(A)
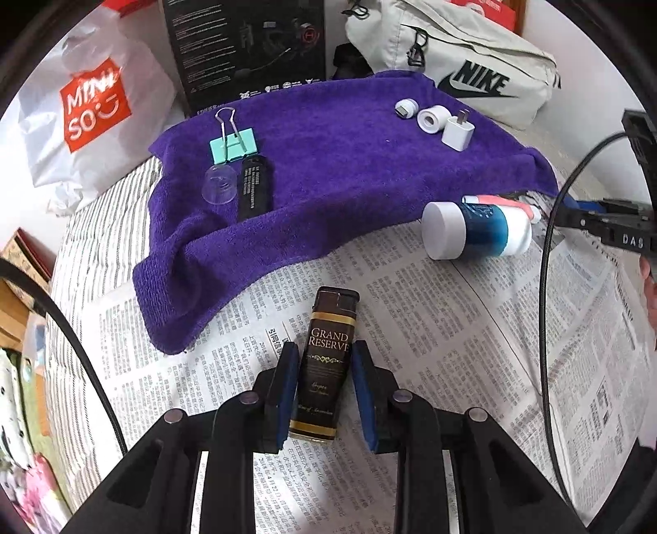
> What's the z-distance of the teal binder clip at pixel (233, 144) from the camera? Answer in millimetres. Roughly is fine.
195mm.
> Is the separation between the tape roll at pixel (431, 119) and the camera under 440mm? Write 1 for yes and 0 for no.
1
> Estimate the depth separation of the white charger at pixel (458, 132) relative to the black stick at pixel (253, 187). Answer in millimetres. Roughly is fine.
26mm.
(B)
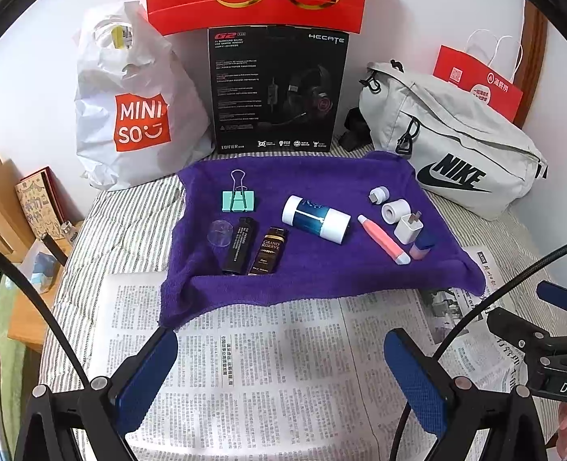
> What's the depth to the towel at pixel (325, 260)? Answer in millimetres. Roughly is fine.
277mm.
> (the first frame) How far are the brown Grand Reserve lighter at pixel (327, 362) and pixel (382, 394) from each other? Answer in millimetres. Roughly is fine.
40mm.
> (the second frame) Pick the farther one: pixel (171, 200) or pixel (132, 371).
Pixel (171, 200).
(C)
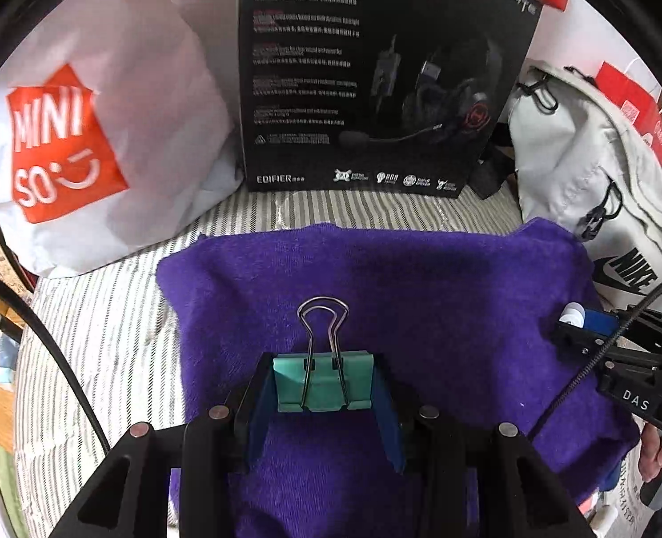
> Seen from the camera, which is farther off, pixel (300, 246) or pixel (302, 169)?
Pixel (302, 169).
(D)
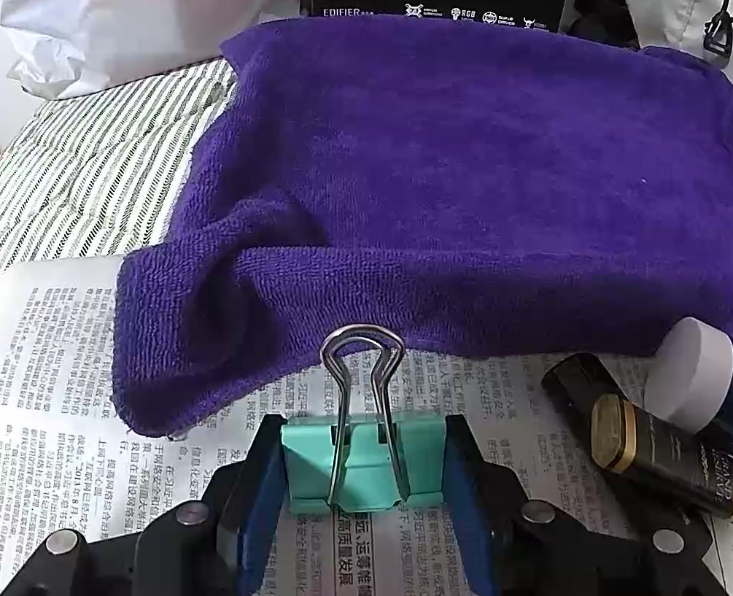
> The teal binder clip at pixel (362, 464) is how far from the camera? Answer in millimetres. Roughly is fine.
108mm.
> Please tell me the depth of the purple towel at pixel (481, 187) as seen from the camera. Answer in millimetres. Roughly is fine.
185mm.
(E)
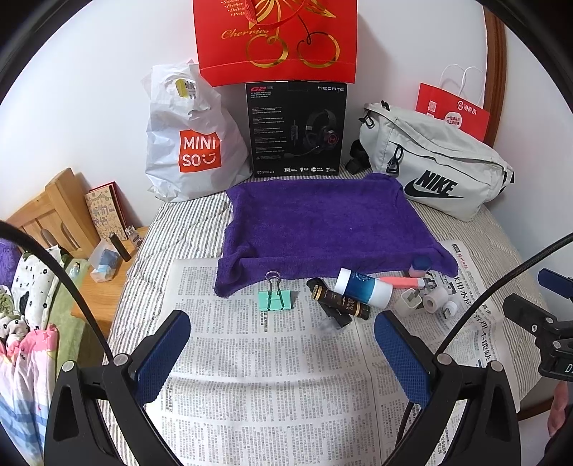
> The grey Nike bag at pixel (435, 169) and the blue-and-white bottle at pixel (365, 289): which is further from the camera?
The grey Nike bag.
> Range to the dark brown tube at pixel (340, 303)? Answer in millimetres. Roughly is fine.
263mm.
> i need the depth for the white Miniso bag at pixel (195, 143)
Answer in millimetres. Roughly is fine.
359mm.
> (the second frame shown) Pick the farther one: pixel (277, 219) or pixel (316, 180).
Pixel (316, 180).
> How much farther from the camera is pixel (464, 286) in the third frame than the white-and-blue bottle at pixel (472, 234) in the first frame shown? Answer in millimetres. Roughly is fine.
61mm.
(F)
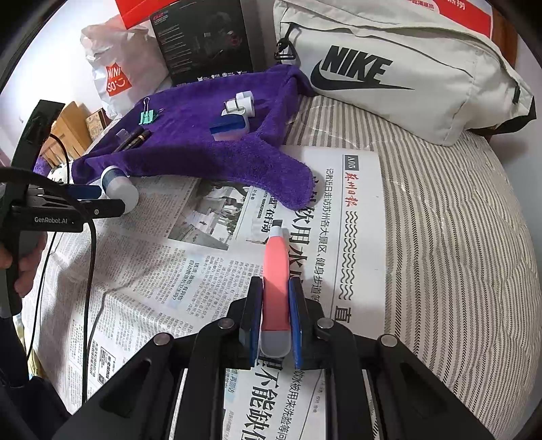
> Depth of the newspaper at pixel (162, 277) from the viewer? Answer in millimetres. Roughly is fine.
146mm.
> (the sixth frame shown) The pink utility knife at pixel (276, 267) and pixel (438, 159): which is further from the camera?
Pixel (438, 159).
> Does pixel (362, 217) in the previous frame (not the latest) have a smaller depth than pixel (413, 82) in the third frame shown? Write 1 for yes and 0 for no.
0
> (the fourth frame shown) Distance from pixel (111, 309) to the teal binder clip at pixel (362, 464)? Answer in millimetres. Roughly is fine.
108mm.
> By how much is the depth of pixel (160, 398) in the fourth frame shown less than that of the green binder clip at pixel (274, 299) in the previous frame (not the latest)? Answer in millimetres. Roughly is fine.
170mm.
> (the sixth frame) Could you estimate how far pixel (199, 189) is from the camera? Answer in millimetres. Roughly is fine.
192mm.
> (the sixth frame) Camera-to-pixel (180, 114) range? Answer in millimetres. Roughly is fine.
288mm.
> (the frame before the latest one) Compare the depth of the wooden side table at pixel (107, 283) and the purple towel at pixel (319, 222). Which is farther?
The wooden side table.
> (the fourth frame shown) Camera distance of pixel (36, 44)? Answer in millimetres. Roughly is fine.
225mm.
